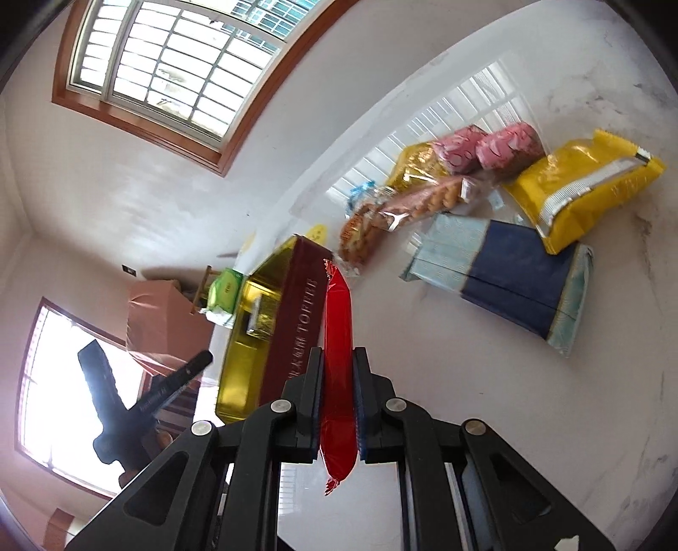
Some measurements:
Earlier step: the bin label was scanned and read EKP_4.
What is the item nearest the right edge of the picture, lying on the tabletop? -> It is a yellow packet with a silvery strip along it.
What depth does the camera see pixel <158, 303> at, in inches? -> 78.9 inches.
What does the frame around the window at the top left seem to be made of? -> Brown wood
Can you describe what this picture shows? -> A black gripper holds a shiny red packet over a pale marbled table with an open box and several snack packages, in a room with two bright windows.
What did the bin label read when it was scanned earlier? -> EKP_4
